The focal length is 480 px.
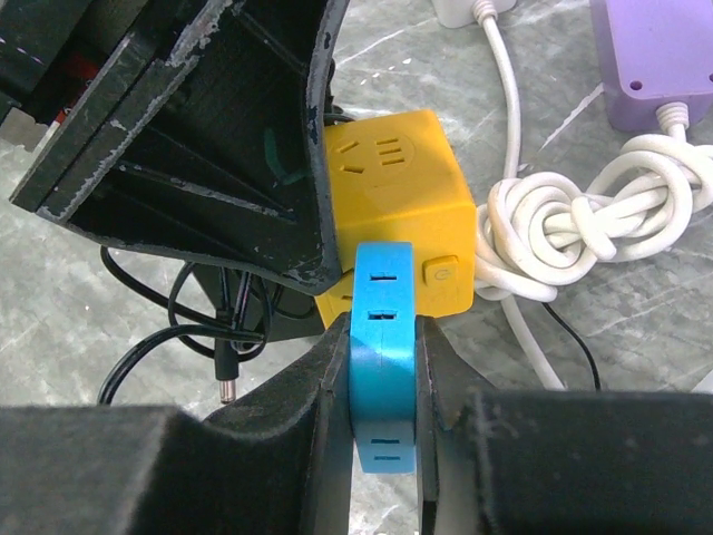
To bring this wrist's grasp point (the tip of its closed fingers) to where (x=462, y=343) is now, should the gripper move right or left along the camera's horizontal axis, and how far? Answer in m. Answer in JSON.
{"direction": "right", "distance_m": 0.042}

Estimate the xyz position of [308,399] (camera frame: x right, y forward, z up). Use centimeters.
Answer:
(-0.8, 8.4, -2.3)

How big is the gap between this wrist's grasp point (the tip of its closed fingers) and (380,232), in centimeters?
3.0

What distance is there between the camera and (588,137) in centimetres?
25.0

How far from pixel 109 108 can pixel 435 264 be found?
104 mm

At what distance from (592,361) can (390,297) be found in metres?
0.142

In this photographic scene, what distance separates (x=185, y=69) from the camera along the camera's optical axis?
0.282 feet

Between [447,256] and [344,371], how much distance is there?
0.065 m

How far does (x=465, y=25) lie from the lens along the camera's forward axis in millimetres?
293

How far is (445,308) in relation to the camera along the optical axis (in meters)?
0.179

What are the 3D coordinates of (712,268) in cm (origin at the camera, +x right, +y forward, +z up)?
(17.2, 21.5, 0.0)

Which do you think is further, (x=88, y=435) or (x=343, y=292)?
(x=343, y=292)

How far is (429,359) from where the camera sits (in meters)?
0.103

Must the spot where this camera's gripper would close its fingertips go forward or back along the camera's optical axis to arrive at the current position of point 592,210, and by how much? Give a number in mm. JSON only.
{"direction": "forward", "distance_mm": 35}

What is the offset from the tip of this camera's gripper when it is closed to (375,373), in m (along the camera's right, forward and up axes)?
(-0.006, -0.034, -0.007)

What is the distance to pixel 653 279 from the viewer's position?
22.0cm

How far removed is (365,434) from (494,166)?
184mm

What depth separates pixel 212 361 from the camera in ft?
0.888

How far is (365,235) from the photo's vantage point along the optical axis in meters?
0.154

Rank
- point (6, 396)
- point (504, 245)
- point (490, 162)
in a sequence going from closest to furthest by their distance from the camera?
1. point (504, 245)
2. point (490, 162)
3. point (6, 396)

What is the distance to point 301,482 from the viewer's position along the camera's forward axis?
7.8 centimetres

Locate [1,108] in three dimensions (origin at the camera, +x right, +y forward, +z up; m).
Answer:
(-0.069, 0.102, 0.031)

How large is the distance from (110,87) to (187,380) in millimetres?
211

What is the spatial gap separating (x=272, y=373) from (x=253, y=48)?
0.190 meters

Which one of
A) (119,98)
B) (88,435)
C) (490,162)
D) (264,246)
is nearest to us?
(88,435)

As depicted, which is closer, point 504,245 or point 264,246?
point 264,246

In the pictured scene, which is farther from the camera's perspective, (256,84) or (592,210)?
(592,210)
